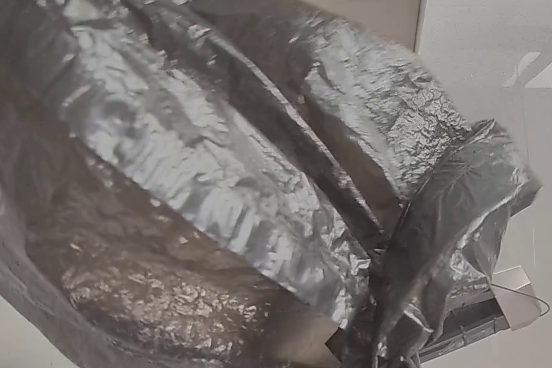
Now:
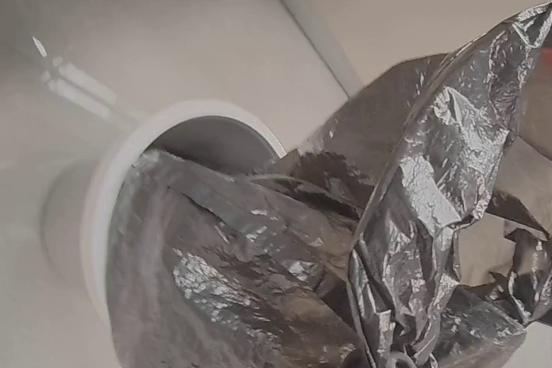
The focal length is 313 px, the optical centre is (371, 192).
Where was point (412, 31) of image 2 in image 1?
out of view
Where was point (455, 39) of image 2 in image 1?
out of view
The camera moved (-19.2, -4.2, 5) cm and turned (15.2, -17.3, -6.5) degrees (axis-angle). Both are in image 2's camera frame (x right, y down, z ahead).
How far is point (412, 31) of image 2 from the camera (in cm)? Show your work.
Match in image 1: out of view, so can't triangulate
Estimated depth ≈ 68.0 cm
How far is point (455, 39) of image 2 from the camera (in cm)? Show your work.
Match in image 1: out of view, so can't triangulate
Estimated depth ≈ 68.6 cm
